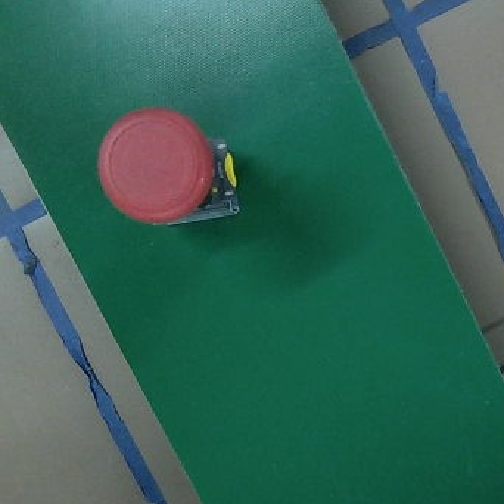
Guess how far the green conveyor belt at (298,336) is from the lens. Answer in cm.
30.7
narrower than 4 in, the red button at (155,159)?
Yep
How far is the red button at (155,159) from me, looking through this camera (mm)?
221
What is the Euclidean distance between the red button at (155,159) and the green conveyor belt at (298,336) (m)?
0.114
